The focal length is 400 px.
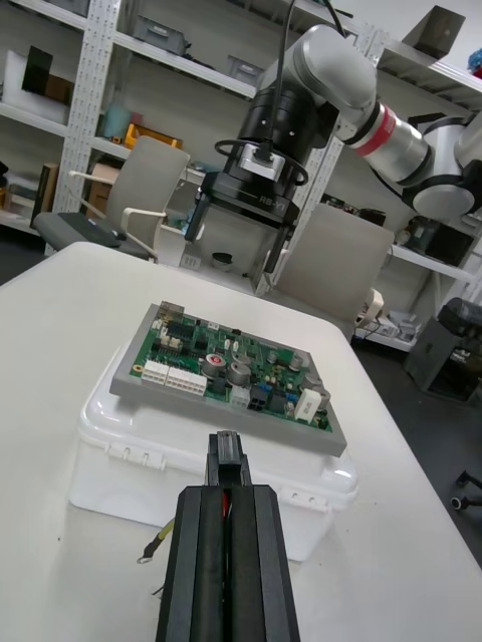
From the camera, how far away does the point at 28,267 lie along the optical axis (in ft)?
8.015

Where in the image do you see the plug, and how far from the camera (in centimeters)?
(228, 447), 13.0 centimeters

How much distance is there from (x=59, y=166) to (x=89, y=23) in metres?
0.826

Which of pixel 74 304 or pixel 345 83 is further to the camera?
pixel 74 304

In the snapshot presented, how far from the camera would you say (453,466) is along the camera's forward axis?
200.6 centimetres

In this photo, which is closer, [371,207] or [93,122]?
[93,122]

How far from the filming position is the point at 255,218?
0.455 metres

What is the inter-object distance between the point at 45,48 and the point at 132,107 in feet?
2.061

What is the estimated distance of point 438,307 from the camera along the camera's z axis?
309.2cm

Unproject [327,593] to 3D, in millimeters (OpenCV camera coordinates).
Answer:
(84, 256, 363)

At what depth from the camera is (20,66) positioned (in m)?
2.443

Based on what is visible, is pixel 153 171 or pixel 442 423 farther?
pixel 442 423

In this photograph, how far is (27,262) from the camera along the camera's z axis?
8.196ft

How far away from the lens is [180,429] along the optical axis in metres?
0.318

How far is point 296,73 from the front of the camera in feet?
1.412

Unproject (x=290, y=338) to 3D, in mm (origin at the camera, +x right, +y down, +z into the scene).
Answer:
(123, 44, 914)

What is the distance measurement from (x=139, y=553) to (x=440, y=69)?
301.1 centimetres

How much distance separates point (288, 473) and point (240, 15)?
3.144 meters
